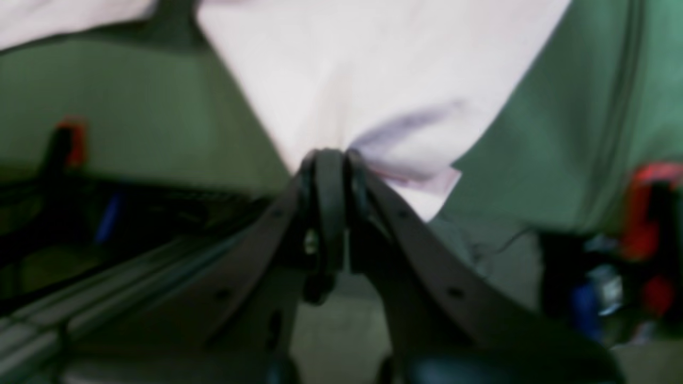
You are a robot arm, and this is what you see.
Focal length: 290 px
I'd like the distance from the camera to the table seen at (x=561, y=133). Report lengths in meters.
The z-distance from the camera to the table seen at (x=561, y=133) is 0.164 meters.
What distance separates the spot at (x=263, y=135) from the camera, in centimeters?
In camera coordinates, the spot at (x=263, y=135) has a depth of 19.0 centimeters.
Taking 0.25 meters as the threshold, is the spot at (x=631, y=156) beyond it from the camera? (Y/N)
N
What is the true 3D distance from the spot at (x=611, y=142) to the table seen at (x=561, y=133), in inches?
A string stretched from the spot at (x=611, y=142) to the table seen at (x=561, y=133) would measure 1.1 inches.
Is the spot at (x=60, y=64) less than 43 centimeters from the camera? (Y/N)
Y
